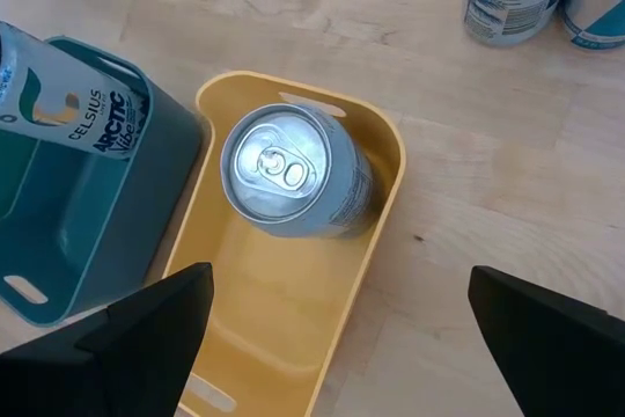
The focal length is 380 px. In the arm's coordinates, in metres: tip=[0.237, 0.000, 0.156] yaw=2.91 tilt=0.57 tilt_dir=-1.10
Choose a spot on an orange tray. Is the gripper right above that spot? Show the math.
Orange tray: pixel (369, 250)
Where the gripper would land: (412, 251)
Offset right in the image ≈ -0.012 m
Offset up in the image ≈ 0.003 m
Image right, in the arm's axes = (cos(yaw), sin(yaw)) = (cos(2.91), sin(2.91)) = (-0.973, 0.230)
Image up, in the arm's axes = (-sin(yaw), cos(yaw)) = (-0.230, -0.973)
Move = offset right × image right + offset up × image up = -0.012 × (-0.973, 0.230) + 0.003 × (-0.230, -0.973) = (0.011, -0.006) m
Goal = tip + move = (0.237, 0.000) + (0.011, -0.006) = (0.248, -0.006) m
Distance to move = √(0.011² + (-0.006)²) = 0.013 m
Lined up (within 0.02 m)? 0.013 < 0.02, so yes
